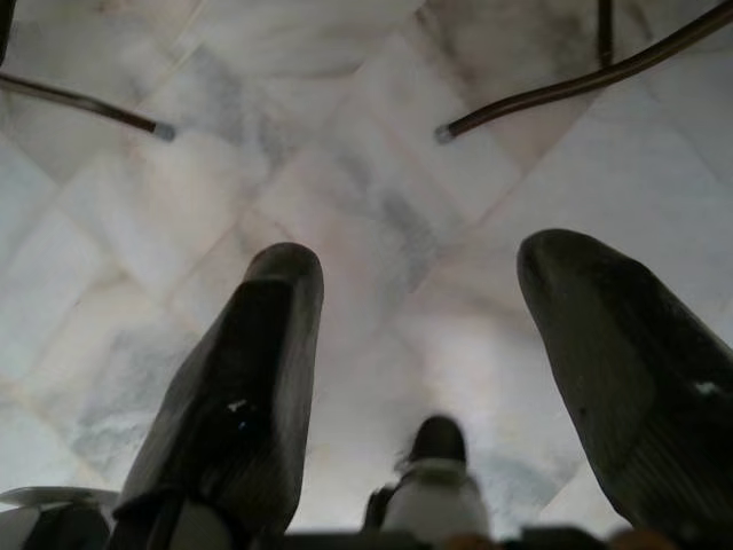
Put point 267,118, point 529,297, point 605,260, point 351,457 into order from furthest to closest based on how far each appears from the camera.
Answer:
point 267,118 > point 351,457 > point 529,297 > point 605,260

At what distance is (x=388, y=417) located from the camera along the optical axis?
0.654 m

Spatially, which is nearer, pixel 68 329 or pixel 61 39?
pixel 68 329

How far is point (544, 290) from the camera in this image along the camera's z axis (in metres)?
0.091

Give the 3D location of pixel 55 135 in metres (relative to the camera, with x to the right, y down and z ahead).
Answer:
(-0.558, -0.243, 0.829)

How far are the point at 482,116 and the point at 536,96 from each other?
75mm

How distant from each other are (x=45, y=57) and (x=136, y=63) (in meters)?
0.191

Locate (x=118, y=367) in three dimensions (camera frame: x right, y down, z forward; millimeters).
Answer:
(-379, 146, 706)

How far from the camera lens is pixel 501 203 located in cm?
69.4

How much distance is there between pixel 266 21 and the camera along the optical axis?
82.2 centimetres

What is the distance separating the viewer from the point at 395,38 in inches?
30.75

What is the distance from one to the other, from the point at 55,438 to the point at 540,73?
0.939 metres

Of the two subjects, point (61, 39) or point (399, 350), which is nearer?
point (399, 350)

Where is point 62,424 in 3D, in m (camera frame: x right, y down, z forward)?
(-0.463, 0.233, 0.703)

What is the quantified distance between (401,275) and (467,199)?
152 millimetres

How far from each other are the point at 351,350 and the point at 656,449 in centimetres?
62.3

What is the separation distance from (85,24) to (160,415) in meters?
1.052

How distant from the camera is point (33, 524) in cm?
28.6

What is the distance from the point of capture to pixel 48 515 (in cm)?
29.4

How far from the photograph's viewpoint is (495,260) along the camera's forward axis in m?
0.679

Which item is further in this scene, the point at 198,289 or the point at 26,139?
the point at 26,139

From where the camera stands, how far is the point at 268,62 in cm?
79.7

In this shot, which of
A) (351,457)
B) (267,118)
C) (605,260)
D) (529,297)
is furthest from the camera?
(267,118)
